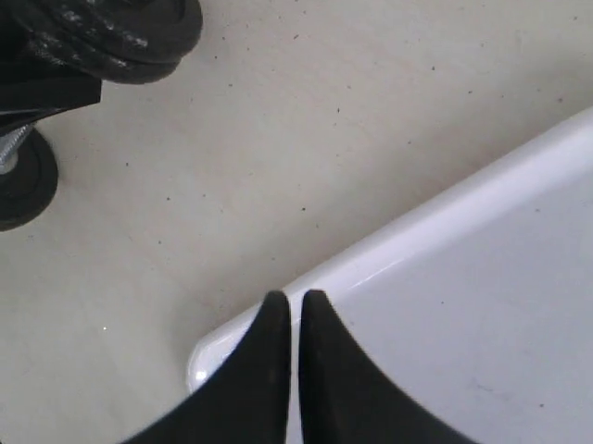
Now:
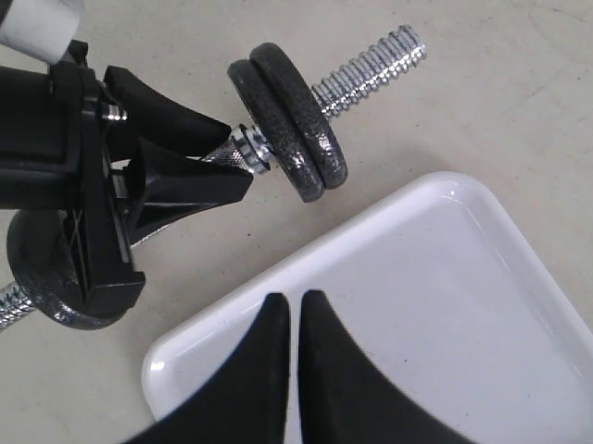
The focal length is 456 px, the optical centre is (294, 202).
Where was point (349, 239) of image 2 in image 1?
[450, 218]
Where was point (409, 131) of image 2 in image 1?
[557, 30]
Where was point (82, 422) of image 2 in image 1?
[136, 419]
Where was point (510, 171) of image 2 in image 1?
out of view
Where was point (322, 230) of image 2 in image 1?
[407, 203]
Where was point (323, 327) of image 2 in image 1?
on the gripper
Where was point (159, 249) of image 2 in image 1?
[197, 226]
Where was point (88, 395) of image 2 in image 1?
[139, 391]
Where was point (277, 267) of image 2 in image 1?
[341, 257]
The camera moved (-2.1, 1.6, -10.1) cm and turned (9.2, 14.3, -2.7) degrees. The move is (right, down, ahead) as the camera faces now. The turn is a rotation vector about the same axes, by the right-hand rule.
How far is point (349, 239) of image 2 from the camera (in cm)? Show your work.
Match in image 1: (450, 218)
Lens distortion: small
Corrected for the turn = (450, 218) rotated by (-9.2, -14.3, 2.7) degrees = (330, 294)
Parallax in y = 294 − 239 = 55 px
Pixels from centre = 294 − 202 = 92 px
Depth = (focal length × move down − pixels from centre × move ahead) / parallax = (456 × 1.6 − 92 × (-10.1)) / 55 = (729.6 − (-929.2)) / 55 = 1658.8 / 55 = 30.2 cm
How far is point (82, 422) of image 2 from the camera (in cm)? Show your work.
Match in image 1: (136, 419)
Lens distortion: small
Corrected for the turn = (136, 419) rotated by (-9.2, -14.3, 2.7) degrees = (-49, 546)
Parallax in x = -49 − 82 = -131 px
Pixels from centre = -49 − 294 = -343 px
Depth = (focal length × move right − pixels from centre × move ahead) / parallax = (456 × (-2.1) − (-343) × (-10.1)) / (-131) = (-957.6 − 3464.3) / (-131) = -4421.9 / (-131) = 33.8 cm
